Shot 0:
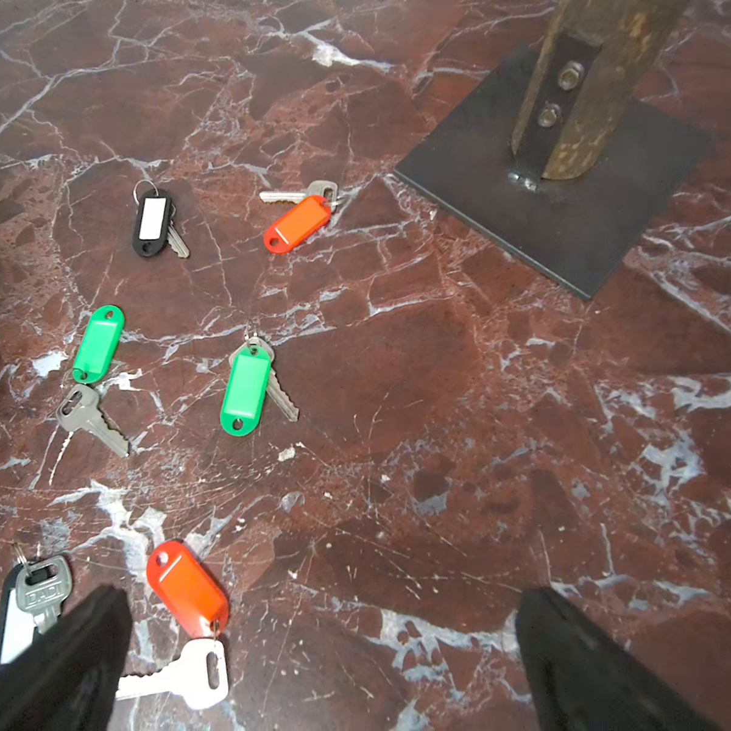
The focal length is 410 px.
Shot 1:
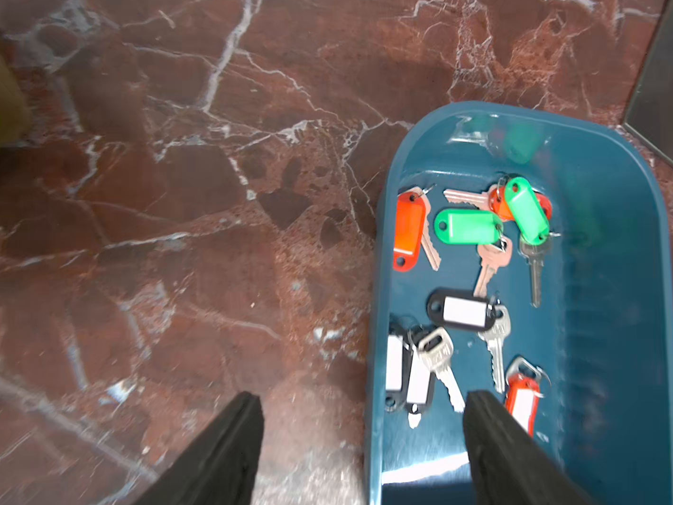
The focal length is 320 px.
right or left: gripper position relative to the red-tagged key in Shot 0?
Right.
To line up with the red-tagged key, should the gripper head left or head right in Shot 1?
Right.
